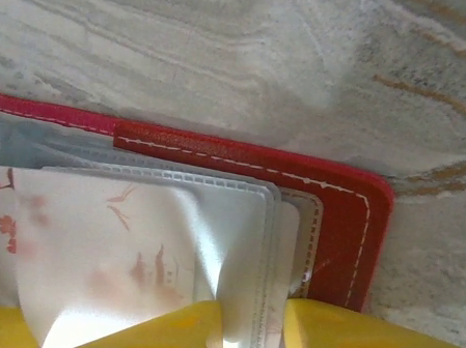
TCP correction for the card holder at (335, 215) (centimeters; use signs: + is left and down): [-1.5, -2.9]
